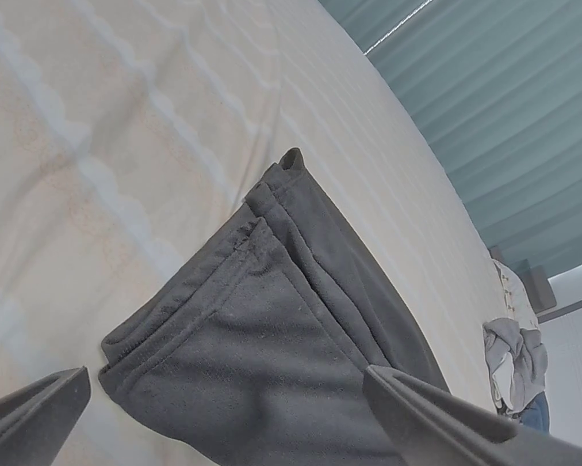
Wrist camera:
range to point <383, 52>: 141.7 cm
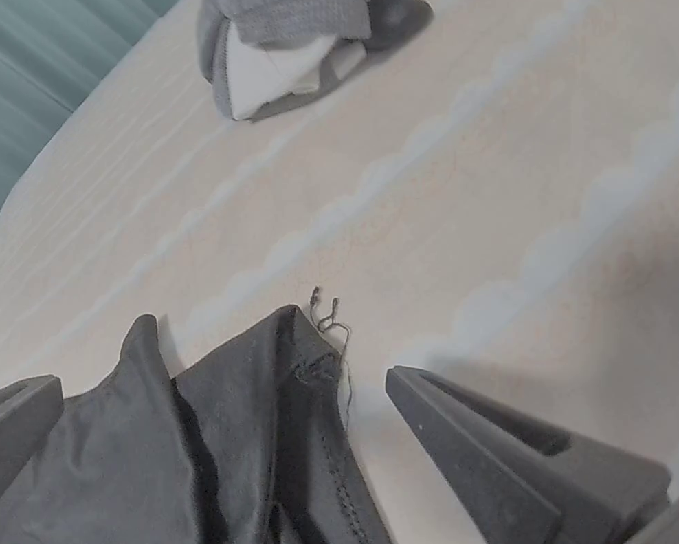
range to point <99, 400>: 18.8 cm
